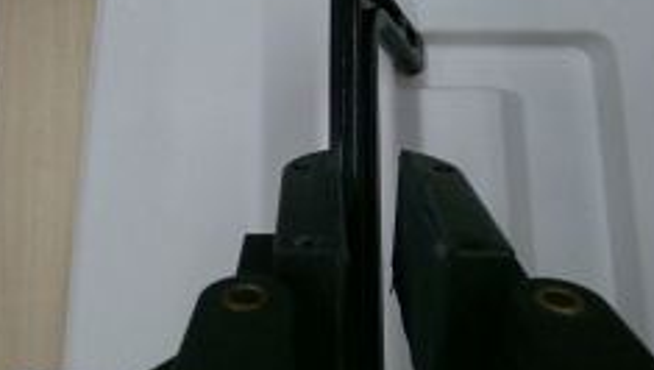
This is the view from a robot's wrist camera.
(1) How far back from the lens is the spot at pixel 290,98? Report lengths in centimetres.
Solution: Approx. 16.8 centimeters
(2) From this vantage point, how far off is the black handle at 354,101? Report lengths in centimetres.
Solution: Approx. 10.5 centimeters
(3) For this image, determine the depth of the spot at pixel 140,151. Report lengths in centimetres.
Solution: Approx. 16.6 centimeters
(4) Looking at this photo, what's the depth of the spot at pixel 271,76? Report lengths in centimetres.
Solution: Approx. 16.9 centimeters
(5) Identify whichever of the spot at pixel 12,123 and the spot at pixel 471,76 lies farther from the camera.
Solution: The spot at pixel 12,123
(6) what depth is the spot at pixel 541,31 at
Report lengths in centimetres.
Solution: Approx. 17.2 centimeters
